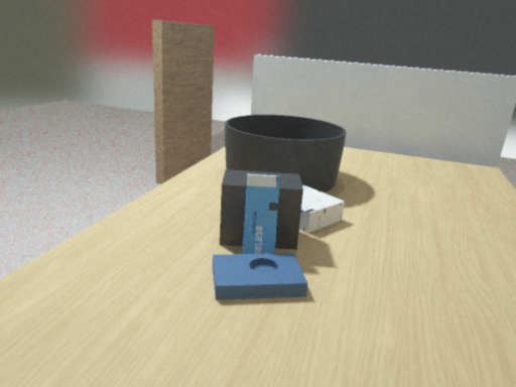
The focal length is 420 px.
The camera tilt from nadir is 69 degrees.
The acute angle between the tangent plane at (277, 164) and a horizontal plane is 87 degrees.
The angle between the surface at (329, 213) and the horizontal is 89 degrees.
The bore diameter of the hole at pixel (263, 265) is 3.4 cm.
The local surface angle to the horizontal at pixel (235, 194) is 90 degrees.
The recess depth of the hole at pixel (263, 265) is 0.8 cm.
